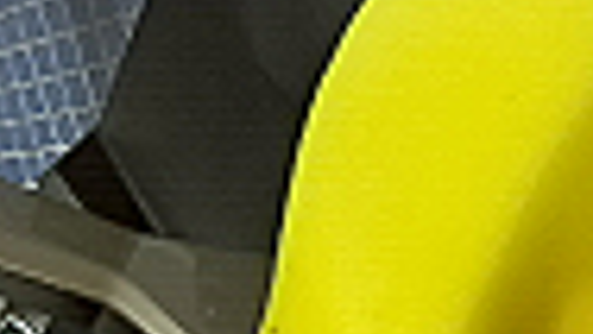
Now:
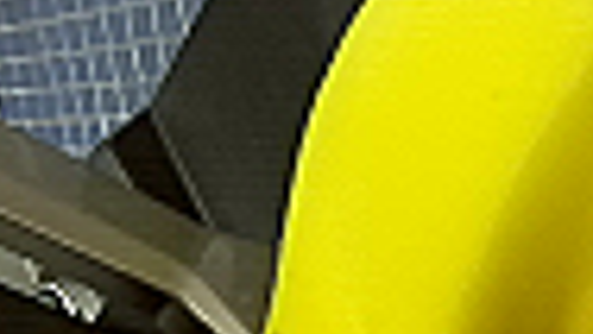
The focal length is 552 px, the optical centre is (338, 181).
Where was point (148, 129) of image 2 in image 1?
[97, 151]
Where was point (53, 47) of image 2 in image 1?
[3, 81]
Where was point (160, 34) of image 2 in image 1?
[111, 58]
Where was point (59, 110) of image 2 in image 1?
[15, 144]
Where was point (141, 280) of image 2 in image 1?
[74, 298]
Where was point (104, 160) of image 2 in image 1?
[53, 186]
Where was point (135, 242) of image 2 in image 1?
[63, 260]
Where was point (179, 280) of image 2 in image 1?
[112, 294]
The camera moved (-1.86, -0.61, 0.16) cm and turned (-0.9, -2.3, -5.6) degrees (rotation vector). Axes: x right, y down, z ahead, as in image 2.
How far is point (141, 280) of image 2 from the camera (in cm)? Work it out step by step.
Match in image 1: (74, 298)
Lens distortion: small
Without the rotation = (74, 298) rotated by (0.9, 2.3, 5.6) degrees = (92, 262)
Parallax in x = 92 − 141 = -49 px
Pixels from centre = 92 − 338 = -246 px
Depth = (focal length × move right − pixels from centre × move ahead) ÷ parallax = (552 × (-1.86) − (-246) × 0.16) ÷ (-49) = (-1026.72 − (-39.36)) ÷ (-49) = -987.36 ÷ (-49) = 20.2 cm
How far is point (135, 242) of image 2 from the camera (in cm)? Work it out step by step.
Match in image 1: (63, 260)
Lens distortion: small
Without the rotation = (63, 260) rotated by (0.9, 2.3, 5.6) degrees = (85, 224)
Parallax in x = 85 − 135 = -50 px
Pixels from centre = 85 − 338 = -253 px
Depth = (focal length × move right − pixels from centre × move ahead) ÷ parallax = (552 × (-1.86) − (-253) × 0.16) ÷ (-50) = (-1026.72 − (-40.48)) ÷ (-50) = -986.24 ÷ (-50) = 19.7 cm
